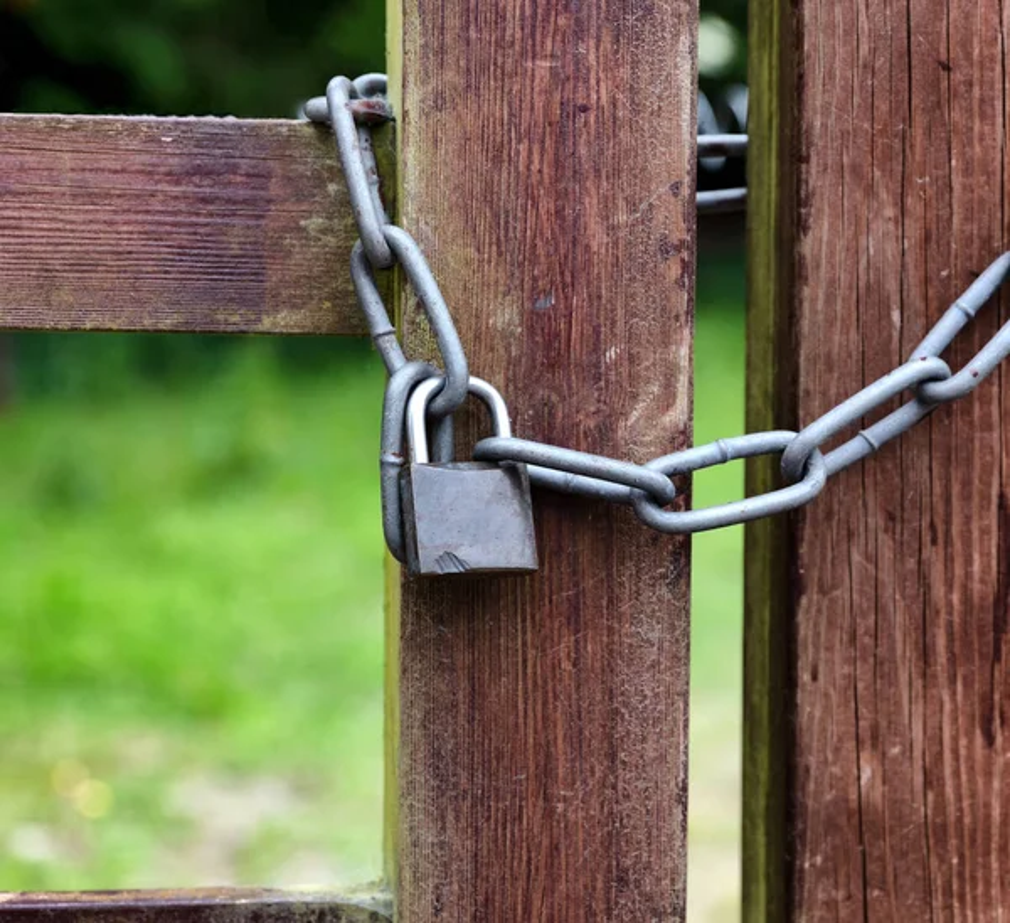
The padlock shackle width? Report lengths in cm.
3.1 cm.
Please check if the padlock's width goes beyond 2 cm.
Yes.
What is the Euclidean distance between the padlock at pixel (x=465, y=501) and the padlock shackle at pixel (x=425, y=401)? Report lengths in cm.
3.5 cm.
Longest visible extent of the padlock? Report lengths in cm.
6.3 cm.
